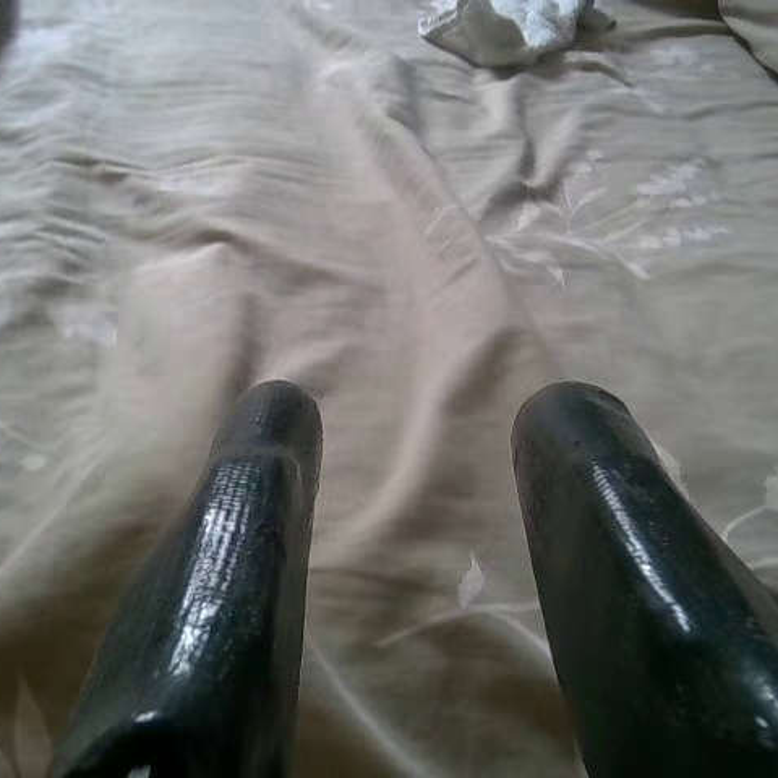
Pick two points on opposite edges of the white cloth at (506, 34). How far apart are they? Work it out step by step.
Physical size ≈ 13.0 cm
Edge pixels: (420, 34), (576, 34)
Size in the image = 576 - 420 = 156 px
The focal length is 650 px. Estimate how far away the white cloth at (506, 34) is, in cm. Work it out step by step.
Distance from the camera = focal length * physical size / size in the image = 650 * 13.0 / 156 = 54.2 cm
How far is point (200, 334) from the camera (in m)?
0.279
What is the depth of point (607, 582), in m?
0.067
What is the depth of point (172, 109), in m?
0.416
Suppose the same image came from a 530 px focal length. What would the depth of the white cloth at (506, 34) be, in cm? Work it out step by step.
Distance from the camera = focal length * physical size / size in the image = 530 * 13.0 / 156 = 44.2 cm
